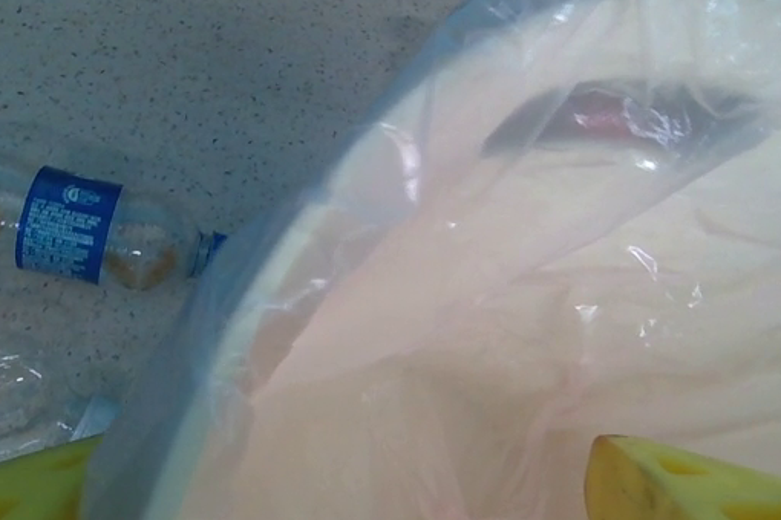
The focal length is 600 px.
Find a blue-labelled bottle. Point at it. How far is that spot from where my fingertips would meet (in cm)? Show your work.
Where the fingertips would meet: pixel (367, 465), depth: about 9.3 cm
Blue-labelled bottle: pixel (3, 208), depth: about 29.3 cm
Ahead = object depth - fingertip depth = 29.3 - 9.3 = 20.0 cm
Right of the fingertips: about -17.8 cm
Down from the fingertips: about -5.3 cm
Straight-line distance = sqrt(ahead^2 + right^2 + down^2) = sqrt(20.0^2 + (-17.8)^2 + (-5.3)^2) = 27.3 cm
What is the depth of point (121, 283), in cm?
33.6
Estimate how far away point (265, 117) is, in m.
0.422
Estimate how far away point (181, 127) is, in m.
0.399
